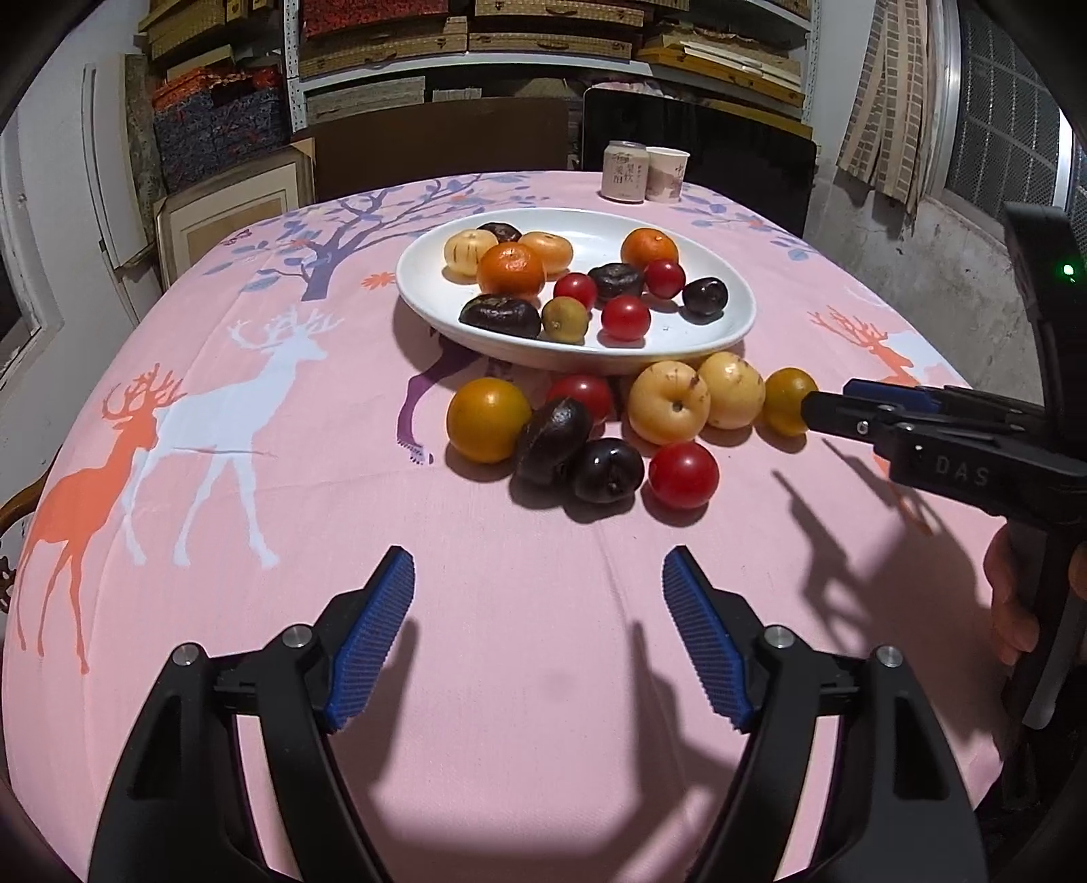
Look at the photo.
> Set the gripper width for the dark brown wrinkled fruit at (560, 427): how wide is it (mm)?
22 millimetres
> Compute the real length of the dark brown wrinkled fruit at (560, 427). Report lengths in mm.
38 millimetres
> Which object lies further away from the lens, the dark brown wrinkled fruit at (560, 427) or the white oval plate?
The white oval plate
> From the camera, how far is the red tomato at (685, 473) (mm)?
161 millimetres
